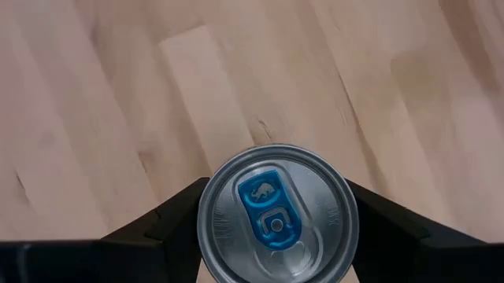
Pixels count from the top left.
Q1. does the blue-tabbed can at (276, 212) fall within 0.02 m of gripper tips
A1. no

